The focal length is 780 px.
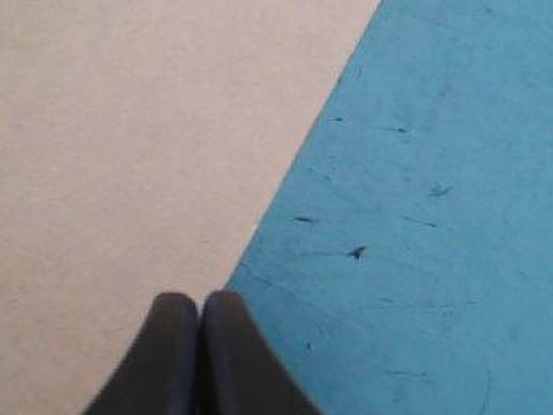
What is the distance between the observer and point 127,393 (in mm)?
89

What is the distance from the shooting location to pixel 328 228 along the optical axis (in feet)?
0.805

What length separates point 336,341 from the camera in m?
0.246

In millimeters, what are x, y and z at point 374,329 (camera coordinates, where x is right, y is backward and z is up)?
(29, -248, -37)

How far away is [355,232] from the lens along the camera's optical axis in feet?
0.812

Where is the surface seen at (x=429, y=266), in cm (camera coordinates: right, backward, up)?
(4.7, -25.2, -1.8)

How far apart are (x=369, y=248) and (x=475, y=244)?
3.3 cm

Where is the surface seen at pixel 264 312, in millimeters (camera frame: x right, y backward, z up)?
(-4, -241, -31)

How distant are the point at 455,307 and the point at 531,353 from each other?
0.086ft

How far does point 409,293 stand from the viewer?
0.821ft

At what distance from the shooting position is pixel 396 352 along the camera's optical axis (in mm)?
249

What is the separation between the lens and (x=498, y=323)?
0.831 feet

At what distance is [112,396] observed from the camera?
8.8cm

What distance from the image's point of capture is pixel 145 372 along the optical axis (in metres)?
0.094

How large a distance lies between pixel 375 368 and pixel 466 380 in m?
0.027
